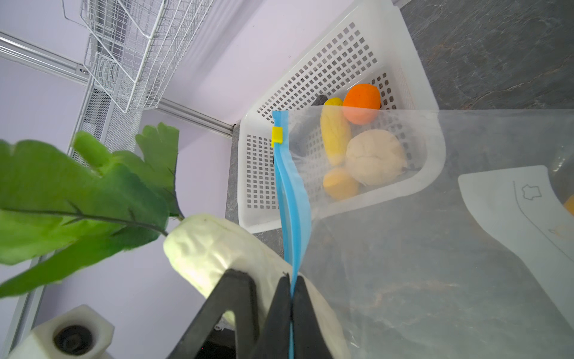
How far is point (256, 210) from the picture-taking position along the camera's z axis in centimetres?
41.6

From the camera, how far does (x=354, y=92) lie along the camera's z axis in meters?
0.32

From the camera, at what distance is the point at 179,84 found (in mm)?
596

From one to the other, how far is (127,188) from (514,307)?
13.38 inches

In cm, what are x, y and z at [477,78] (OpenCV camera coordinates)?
(23.5, -11.1, 25.2)

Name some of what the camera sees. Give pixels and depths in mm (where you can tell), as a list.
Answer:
- blue zipper (292,199)
- zip-top bag (404,264): 272 mm

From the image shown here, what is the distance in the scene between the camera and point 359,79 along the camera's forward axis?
0.36 metres

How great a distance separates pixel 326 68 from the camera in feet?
1.14

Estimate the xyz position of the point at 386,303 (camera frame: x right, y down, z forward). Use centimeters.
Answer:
(13.3, 16.9, 27.8)

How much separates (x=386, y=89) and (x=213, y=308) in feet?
1.19

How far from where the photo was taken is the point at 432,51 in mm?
295

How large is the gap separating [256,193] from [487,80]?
1.282ft

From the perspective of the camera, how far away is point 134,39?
44.3 cm

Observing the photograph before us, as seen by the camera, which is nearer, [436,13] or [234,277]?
[234,277]

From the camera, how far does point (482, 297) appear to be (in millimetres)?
214

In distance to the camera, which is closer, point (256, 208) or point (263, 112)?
point (256, 208)

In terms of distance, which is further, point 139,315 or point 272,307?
point 139,315
